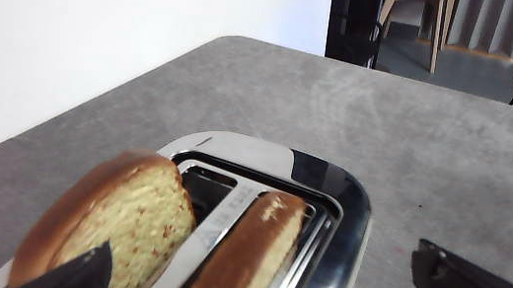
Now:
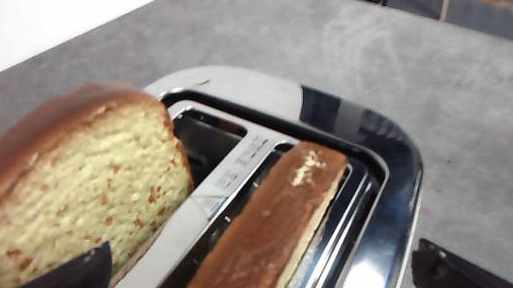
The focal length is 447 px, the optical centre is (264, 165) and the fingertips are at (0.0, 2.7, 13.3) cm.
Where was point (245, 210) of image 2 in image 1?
[231, 236]
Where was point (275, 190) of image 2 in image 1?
[251, 223]
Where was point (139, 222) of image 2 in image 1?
[155, 252]
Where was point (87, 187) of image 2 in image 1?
[122, 225]
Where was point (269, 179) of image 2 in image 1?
[248, 216]
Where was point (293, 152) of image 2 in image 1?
[265, 197]
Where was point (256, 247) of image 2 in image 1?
[237, 259]
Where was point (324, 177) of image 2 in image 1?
[284, 214]
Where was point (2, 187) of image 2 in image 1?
[72, 224]
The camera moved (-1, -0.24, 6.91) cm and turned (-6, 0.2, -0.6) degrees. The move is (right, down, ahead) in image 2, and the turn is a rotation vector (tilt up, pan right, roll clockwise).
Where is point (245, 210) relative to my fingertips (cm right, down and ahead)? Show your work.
Match in image 1: (231, 236)
Lens distortion: small
Without the rotation = (231, 236) rotated by (6, -0.2, 0.6) degrees = (229, 188)
Disparity in y = 188 − 210 = -22 px
Pixels from centre = 188 − 165 = 23 px
Depth = (focal length × move down − pixels from centre × move ahead) ÷ disparity = (447 × (-0.24) − 23 × 6.91) ÷ (-22) = (-107.28 − 158.93) ÷ (-22) = -266.21 ÷ (-22) = 12.1 cm
Right of the camera = (x − centre x) × depth ÷ focal length = (245 − 264) × 12.1 ÷ 447 = -0.5 cm
Down from the camera = (y − centre y) × depth ÷ focal length = (210 − 165) × 12.1 ÷ 447 = 1.2 cm
Offset = (right, down, depth) − fingertips = (-0.5, 1.2, 12.1) − (0.0, 2.7, 13.3) = (-0.5, -1.5, -1.2) cm
Between the fingers? maybe
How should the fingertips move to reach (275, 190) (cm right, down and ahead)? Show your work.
Match in image 1: (251, 223)
Lens distortion: small
Without the rotation = (251, 223) rotated by (6, -0.2, 0.6) degrees = (249, 176)
Disparity in x = 249 − 275 = -26 px
Pixels from centre = 249 − 264 = -15 px
Depth = (focal length × move right − pixels from centre × move ahead) ÷ disparity = (447 × (-1) − (-15) × 6.91) ÷ (-26) = (-447 − (-103.65)) ÷ (-26) = -343.35 ÷ (-26) = 13.2 cm
Right of the camera = (x − centre x) × depth ÷ focal length = (275 − 264) × 13.2 ÷ 447 = 0.3 cm
Down from the camera = (y − centre y) × depth ÷ focal length = (190 − 165) × 13.2 ÷ 447 = 0.7 cm
Offset = (right, down, depth) − fingertips = (0.3, 0.7, 13.2) − (0.0, 2.7, 13.3) = (0.3, -2.0, -0.1) cm
Between the fingers? no
